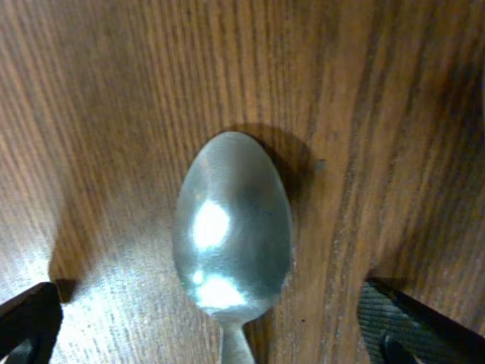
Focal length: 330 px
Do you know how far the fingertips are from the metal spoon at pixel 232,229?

Close to 0.034 metres.

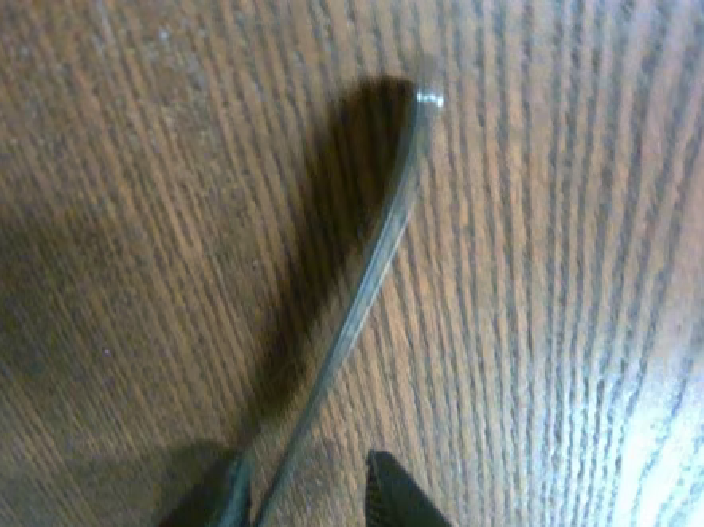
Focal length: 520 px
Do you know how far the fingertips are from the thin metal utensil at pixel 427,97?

Close to 0.068 metres.

